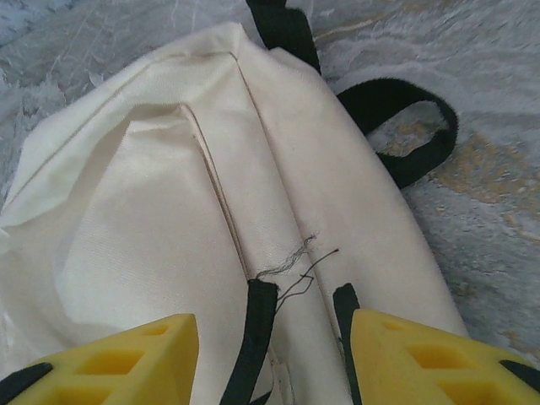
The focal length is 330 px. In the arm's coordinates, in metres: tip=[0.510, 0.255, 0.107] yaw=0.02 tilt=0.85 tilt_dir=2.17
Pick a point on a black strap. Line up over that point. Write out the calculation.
Black strap: at (346, 299)
Where the gripper would land: (332, 314)
Error right in the image ~ 0.005 m
Error up in the image ~ 0.006 m
Image right, in the arm's axes = (cos(yaw), sin(yaw)) = (cos(0.02), sin(0.02)) = (1.000, 0.020)
Image up, in the arm's axes = (-sin(yaw), cos(yaw)) = (-0.020, 1.000)
Move = error right * image right + error up * image up = 0.005 * (1.000, 0.020) + 0.006 * (-0.020, 1.000) = (0.005, 0.006) m
Target = tip + move = (0.510, 0.255) + (0.005, 0.006) = (0.515, 0.261) m
Distance to move = sqrt(0.005**2 + 0.006**2) = 0.008 m
Lined up to begin with (within 0.02 m)? 0.008 < 0.02, so yes
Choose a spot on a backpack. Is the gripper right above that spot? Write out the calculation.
Backpack: at (211, 183)
Where the gripper would land: (332, 314)
Error right in the image ~ -0.059 m
Error up in the image ~ 0.062 m
Image right, in the arm's axes = (cos(yaw), sin(yaw)) = (cos(0.02), sin(0.02)) = (1.000, 0.020)
Image up, in the arm's axes = (-sin(yaw), cos(yaw)) = (-0.020, 1.000)
Move = error right * image right + error up * image up = -0.059 * (1.000, 0.020) + 0.062 * (-0.020, 1.000) = (-0.060, 0.061) m
Target = tip + move = (0.510, 0.255) + (-0.060, 0.061) = (0.450, 0.316) m
Distance to move = sqrt((-0.060)**2 + 0.061**2) = 0.086 m
Lined up (within 0.02 m)? 0.086 >= 0.02, so no
